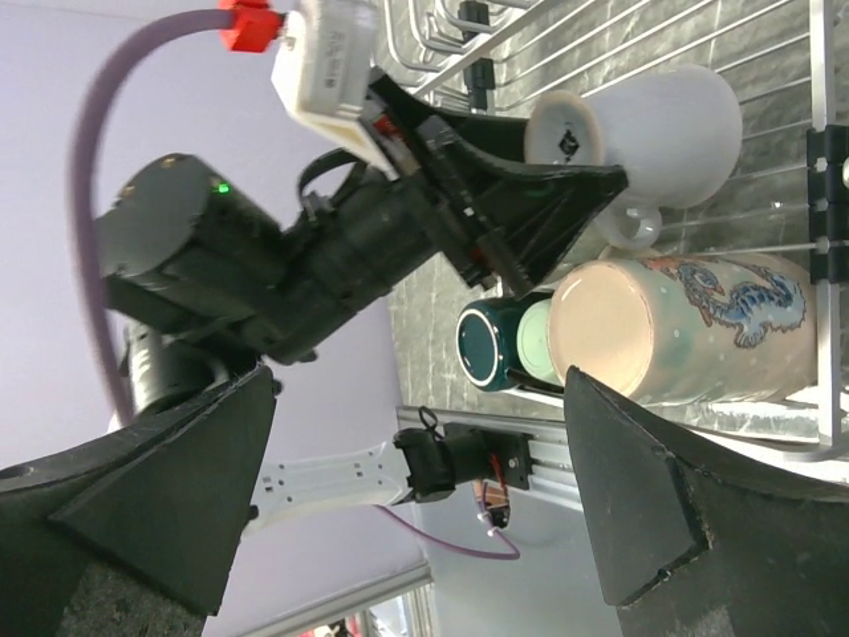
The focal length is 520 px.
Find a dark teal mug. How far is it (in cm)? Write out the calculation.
Location: (487, 324)
Edge pixels: (475, 385), (507, 299)
Size in the image = √((507 - 475)² + (385 - 299)²) = 92 px
Real size ≈ 8.3 cm
Distance from the camera = focal length × real size / size in the image = 520 × 8.3 / 92 = 46.9 cm
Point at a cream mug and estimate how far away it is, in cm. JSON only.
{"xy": [673, 331], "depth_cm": 23.7}
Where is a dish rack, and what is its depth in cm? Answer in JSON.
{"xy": [472, 52], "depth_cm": 29.7}
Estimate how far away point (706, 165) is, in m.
0.294
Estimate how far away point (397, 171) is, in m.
0.228
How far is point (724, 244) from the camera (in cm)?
38.8
